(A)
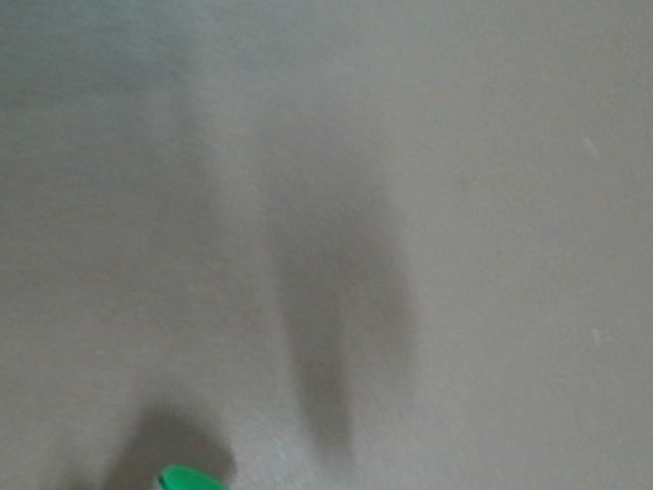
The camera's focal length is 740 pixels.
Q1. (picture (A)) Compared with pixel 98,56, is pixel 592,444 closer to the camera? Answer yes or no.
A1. No.

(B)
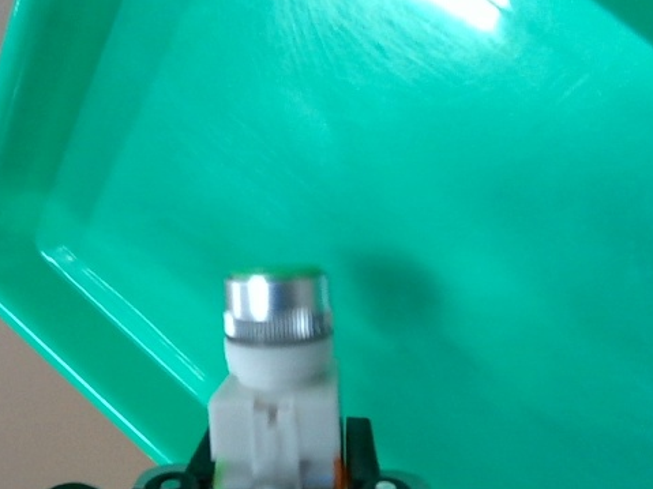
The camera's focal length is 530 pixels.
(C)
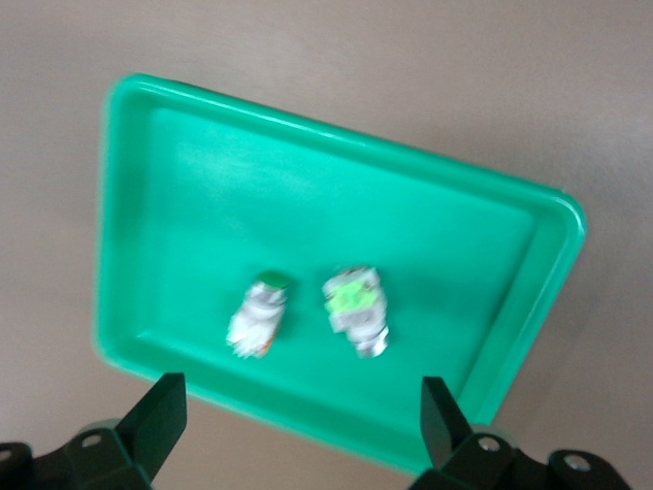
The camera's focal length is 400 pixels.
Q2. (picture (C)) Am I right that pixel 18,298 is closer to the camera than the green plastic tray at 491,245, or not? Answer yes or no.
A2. No.

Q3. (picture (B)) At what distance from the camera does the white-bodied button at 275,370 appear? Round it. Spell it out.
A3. Thirteen centimetres.

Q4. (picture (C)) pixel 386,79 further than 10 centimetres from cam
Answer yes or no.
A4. Yes.

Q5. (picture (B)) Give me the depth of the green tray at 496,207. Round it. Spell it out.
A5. Seventeen centimetres.

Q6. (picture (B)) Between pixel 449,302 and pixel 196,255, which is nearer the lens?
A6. Pixel 449,302.

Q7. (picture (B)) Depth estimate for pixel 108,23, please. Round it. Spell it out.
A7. Twenty centimetres.

